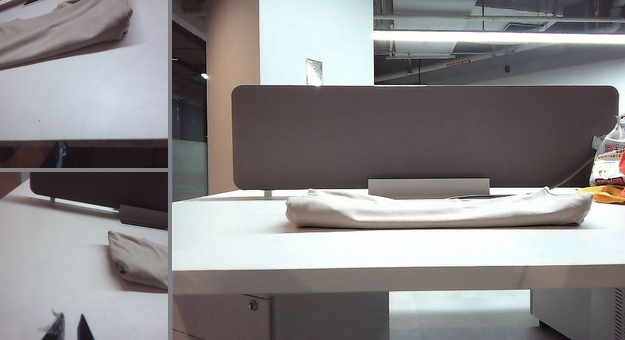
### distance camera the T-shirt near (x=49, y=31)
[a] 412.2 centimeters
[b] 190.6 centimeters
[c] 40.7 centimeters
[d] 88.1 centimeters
c

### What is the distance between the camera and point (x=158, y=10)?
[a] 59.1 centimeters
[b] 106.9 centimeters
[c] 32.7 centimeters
c

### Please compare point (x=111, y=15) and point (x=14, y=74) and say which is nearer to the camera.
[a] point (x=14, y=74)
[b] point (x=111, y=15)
b

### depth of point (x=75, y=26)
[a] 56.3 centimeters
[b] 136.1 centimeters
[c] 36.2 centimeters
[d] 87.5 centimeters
c

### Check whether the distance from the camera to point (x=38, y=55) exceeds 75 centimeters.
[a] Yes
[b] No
b

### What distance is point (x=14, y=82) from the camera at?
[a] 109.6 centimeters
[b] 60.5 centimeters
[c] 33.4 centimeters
c

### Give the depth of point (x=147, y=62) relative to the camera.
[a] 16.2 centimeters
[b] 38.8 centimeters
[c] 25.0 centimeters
c

